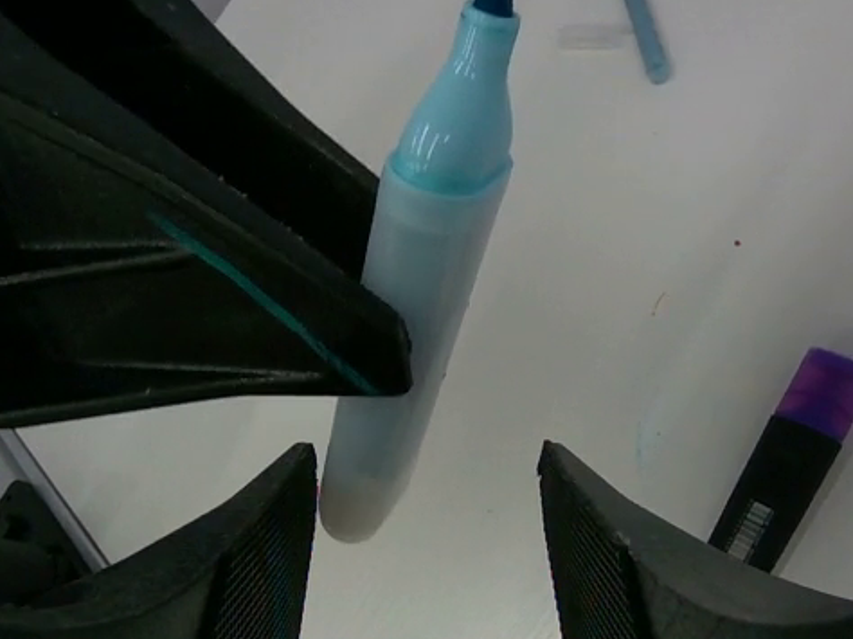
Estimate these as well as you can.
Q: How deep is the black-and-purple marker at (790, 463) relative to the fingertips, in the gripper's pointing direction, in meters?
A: 0.06 meters
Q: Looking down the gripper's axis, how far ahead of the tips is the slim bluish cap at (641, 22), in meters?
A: 0.32 meters
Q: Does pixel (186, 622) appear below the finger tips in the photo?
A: yes
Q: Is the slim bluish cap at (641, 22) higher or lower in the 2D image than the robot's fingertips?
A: higher
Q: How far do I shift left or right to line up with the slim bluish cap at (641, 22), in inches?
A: right: 5 inches
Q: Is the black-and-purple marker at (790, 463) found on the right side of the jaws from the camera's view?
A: yes
